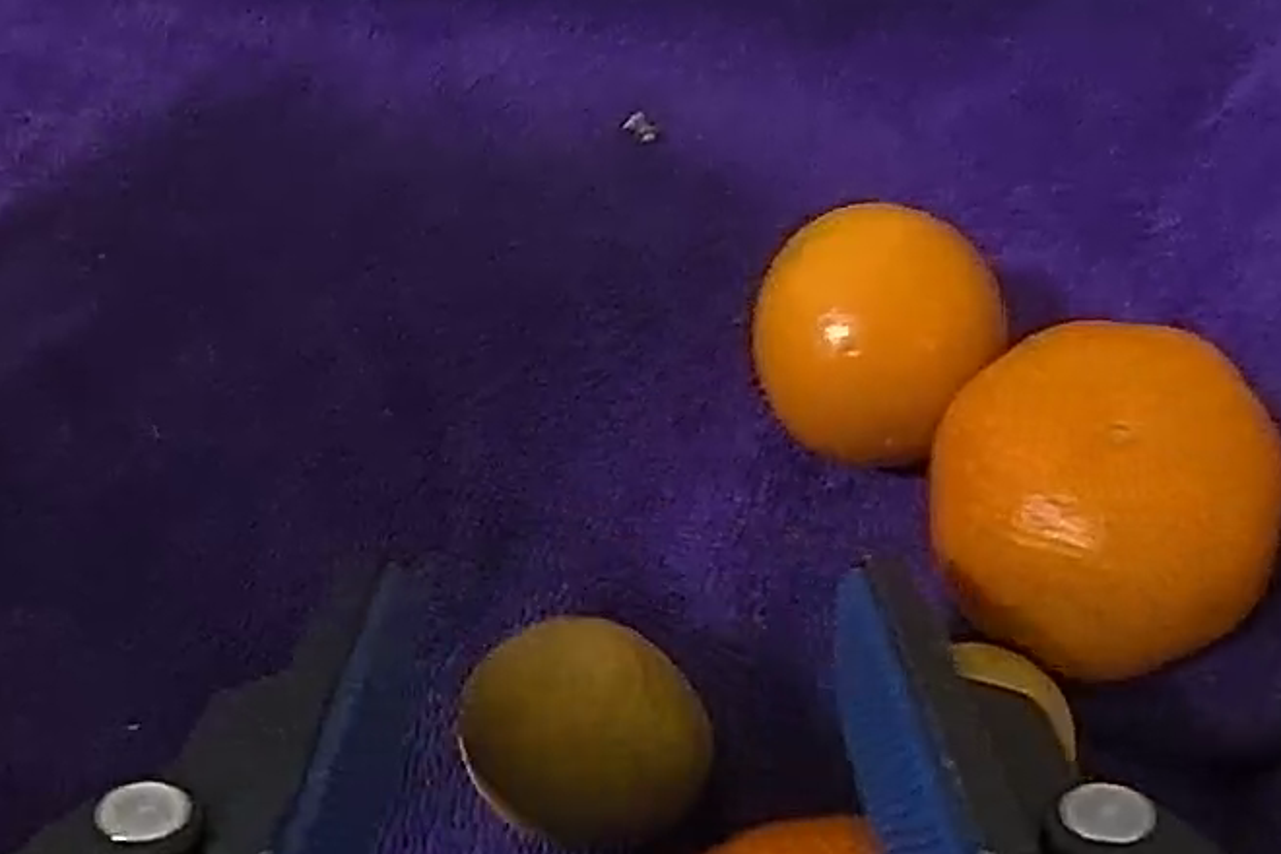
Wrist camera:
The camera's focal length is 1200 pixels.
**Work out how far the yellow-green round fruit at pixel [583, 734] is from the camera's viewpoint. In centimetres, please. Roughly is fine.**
12 centimetres

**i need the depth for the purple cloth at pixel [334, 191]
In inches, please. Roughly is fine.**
8 inches

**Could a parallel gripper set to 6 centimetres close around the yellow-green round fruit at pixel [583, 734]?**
Yes

